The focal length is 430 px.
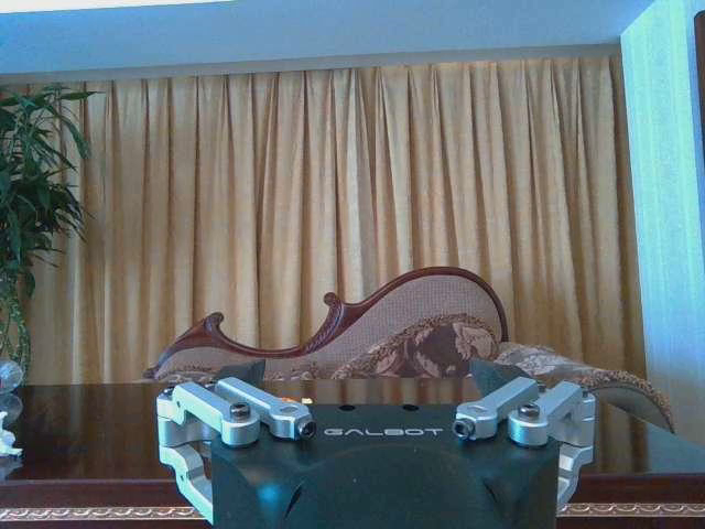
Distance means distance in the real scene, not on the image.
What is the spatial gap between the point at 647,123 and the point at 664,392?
4.122 ft

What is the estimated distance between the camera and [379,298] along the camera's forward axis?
2054 mm

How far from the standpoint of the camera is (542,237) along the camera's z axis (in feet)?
8.536

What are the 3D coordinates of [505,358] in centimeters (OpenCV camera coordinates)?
(61.0, 35.5, 166.9)

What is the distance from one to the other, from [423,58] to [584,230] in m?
1.424

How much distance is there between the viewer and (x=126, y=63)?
7.835ft

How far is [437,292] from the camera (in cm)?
199.6

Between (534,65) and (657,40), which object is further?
(534,65)

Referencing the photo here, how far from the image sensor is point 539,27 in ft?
7.080

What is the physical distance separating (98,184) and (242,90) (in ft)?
3.511

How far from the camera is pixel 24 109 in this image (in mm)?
2025

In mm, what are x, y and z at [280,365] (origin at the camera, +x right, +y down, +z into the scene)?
(-308, 448, 1972)

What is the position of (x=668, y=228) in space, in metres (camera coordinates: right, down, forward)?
(1.431, -0.173, 1.910)

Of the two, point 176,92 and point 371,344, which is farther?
point 176,92

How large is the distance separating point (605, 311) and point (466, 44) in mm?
1729

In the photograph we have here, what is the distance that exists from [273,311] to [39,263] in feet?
4.825

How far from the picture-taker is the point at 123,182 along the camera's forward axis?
8.729 ft

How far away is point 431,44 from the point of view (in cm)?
231.5

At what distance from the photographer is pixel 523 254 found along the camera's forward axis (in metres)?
2.582

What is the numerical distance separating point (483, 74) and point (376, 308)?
166.9 centimetres

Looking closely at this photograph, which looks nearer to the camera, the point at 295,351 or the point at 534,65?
the point at 295,351
